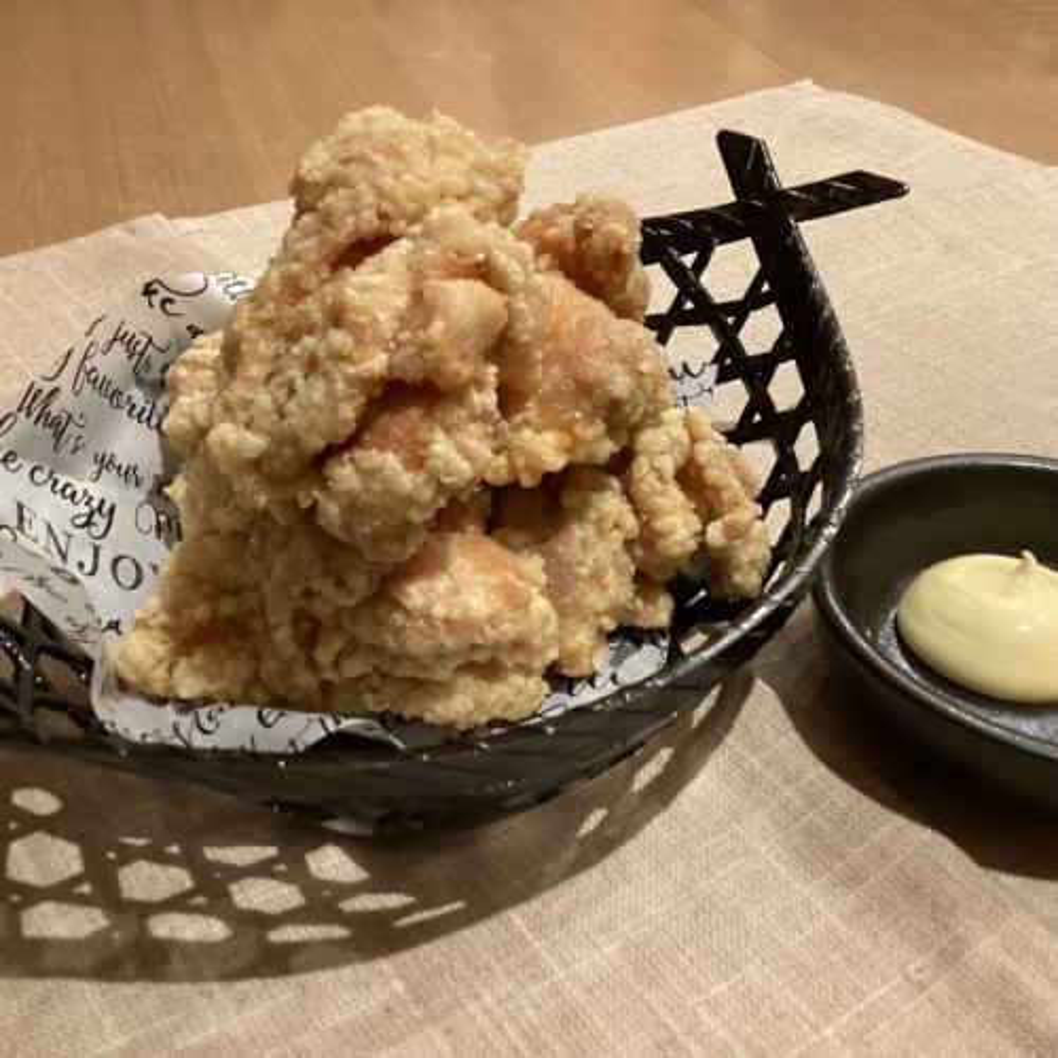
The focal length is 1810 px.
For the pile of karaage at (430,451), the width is one hundred forty millimetres.
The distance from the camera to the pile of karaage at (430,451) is three hundred ninety-five millimetres.
